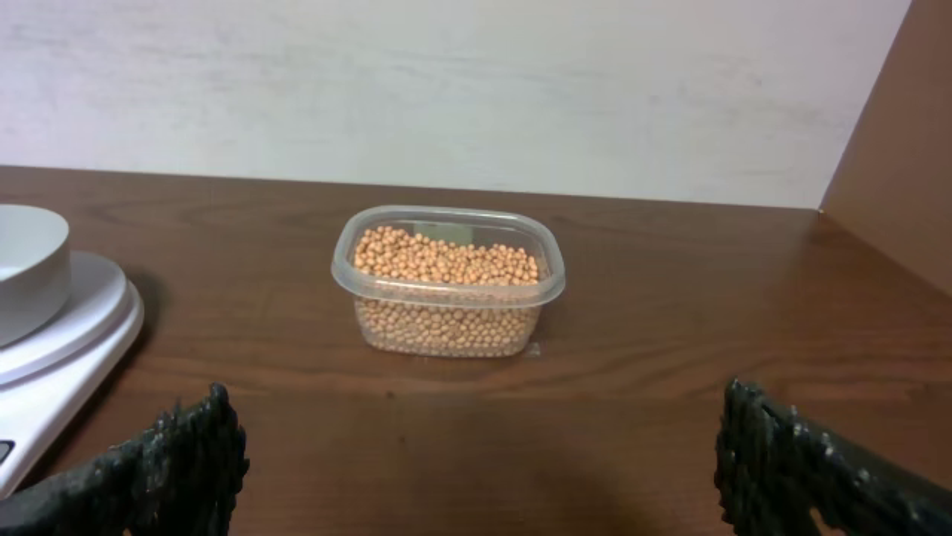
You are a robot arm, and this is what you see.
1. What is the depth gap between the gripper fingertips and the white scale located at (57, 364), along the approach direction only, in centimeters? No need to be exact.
15 cm.
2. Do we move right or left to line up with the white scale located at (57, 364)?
Easy: left.
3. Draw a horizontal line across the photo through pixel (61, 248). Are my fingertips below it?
Yes.
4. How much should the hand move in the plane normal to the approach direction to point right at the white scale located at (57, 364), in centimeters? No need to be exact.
Shift 24 cm left and 10 cm down.
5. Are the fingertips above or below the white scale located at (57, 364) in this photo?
The fingertips appear below the white scale located at (57, 364) in the photo.
